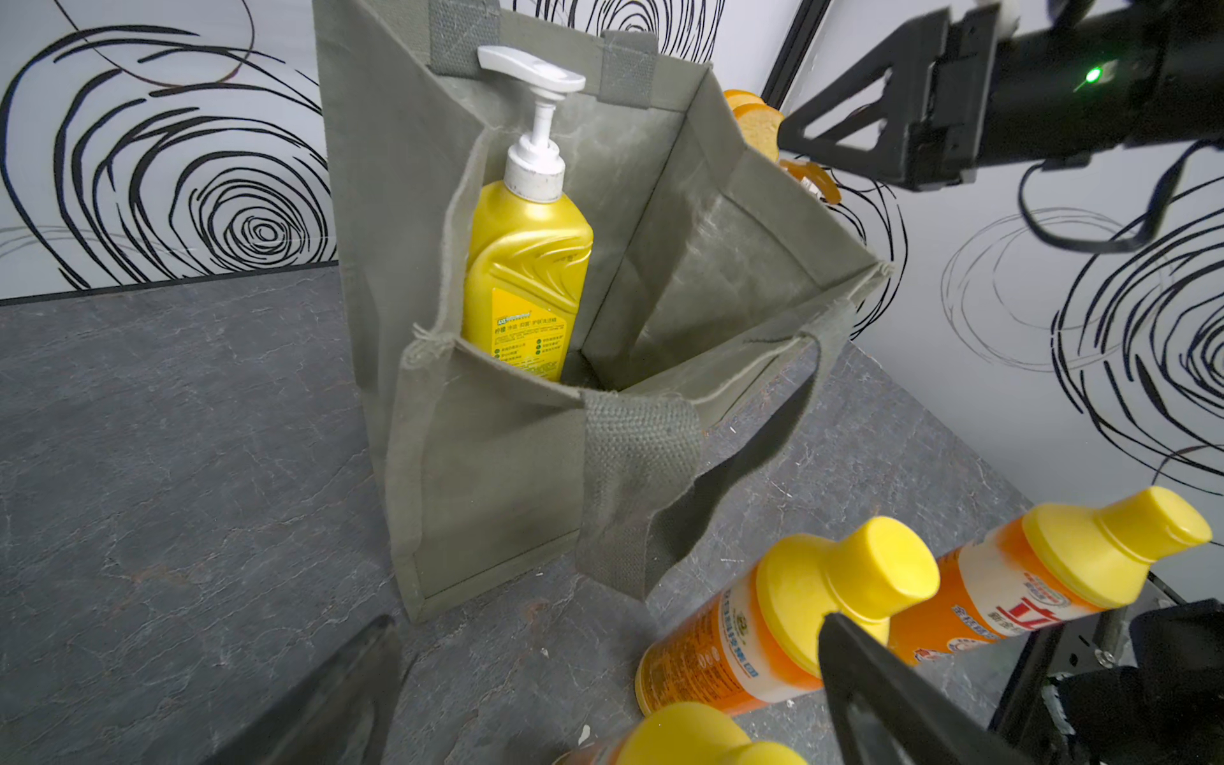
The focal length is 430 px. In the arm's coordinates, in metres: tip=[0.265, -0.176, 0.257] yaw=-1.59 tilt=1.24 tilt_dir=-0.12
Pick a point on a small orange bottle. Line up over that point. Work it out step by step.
Small orange bottle: pixel (1056, 567)
Spot straight below the gripper: (497, 749)
Offset right in the image: about 0.273 m
Offset up in the image: about 0.063 m
Image right, in the arm's axes = (cos(yaw), sin(yaw)) = (cos(-1.59), sin(-1.59)) = (-0.019, -1.000)
Image up, in the arm's axes = (-sin(yaw), cos(yaw)) = (1.000, -0.019)
Move = offset right * image right + offset up * image up = 0.273 * (-0.019, -1.000) + 0.063 * (1.000, -0.019) = (0.058, -0.274) m
Goal = tip + move = (0.265, -0.176) + (0.058, -0.274) = (0.323, -0.450) m
Distance to move = sqrt(0.058^2 + (-0.274)^2) = 0.280 m
Already lined up (within 0.02 m)? 0.280 >= 0.02, so no
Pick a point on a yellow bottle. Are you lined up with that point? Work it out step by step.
Yellow bottle: pixel (533, 237)
Spot straight below the gripper: (497, 749)
Offset right in the image: about -0.036 m (as if seen from straight overhead; perspective puts the point's pixel right of the landing spot)
Offset up in the image: about 0.212 m
Image right, in the arm's axes = (cos(yaw), sin(yaw)) = (cos(-1.59), sin(-1.59)) = (-0.019, -1.000)
Image up, in the arm's axes = (-sin(yaw), cos(yaw)) = (1.000, -0.019)
Move = offset right * image right + offset up * image up = -0.036 * (-0.019, -1.000) + 0.212 * (1.000, -0.019) = (0.213, 0.032) m
Goal = tip + move = (0.265, -0.176) + (0.213, 0.032) = (0.478, -0.144) m
Distance to move = sqrt(0.213^2 + 0.032^2) = 0.215 m
Lined up (within 0.02 m)? 0.215 >= 0.02, so no
